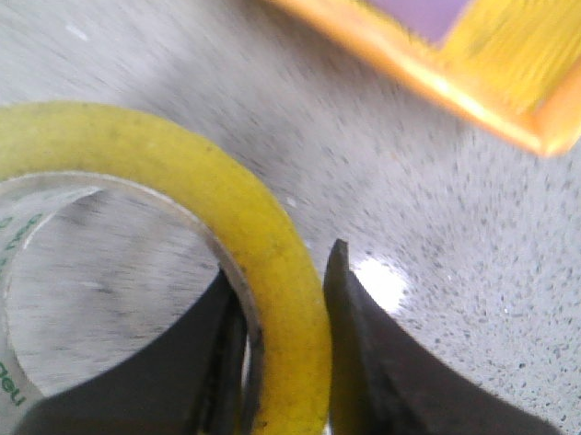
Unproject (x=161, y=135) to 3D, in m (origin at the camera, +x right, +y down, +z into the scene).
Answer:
(-0.028, -0.018, 0.097)

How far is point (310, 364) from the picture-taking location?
0.10m

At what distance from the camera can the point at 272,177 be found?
0.706 feet

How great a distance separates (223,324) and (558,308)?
0.601 ft

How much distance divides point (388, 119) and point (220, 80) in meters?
0.08

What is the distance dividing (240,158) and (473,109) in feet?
0.36

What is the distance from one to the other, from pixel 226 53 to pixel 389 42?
0.10m

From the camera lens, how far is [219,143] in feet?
0.71

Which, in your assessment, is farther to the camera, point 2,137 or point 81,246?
point 81,246

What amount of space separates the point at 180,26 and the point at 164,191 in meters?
0.15

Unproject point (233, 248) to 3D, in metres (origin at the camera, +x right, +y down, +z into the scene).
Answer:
(-0.012, 0.007, 0.099)

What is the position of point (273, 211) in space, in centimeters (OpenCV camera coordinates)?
(-0.4, -0.1, 10.3)

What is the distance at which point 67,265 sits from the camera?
0.21 m

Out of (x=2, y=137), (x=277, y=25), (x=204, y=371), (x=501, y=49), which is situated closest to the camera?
(x=204, y=371)

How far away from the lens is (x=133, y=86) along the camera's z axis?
21.8cm

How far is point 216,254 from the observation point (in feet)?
0.33

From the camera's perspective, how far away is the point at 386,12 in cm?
20.3

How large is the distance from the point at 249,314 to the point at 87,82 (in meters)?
0.17

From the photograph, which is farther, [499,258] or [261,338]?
[499,258]

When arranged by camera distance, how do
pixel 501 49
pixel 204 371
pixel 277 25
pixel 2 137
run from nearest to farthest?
pixel 204 371 → pixel 2 137 → pixel 501 49 → pixel 277 25

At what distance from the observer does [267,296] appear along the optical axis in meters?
0.10

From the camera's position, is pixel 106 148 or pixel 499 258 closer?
pixel 106 148

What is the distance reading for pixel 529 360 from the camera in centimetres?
20.9
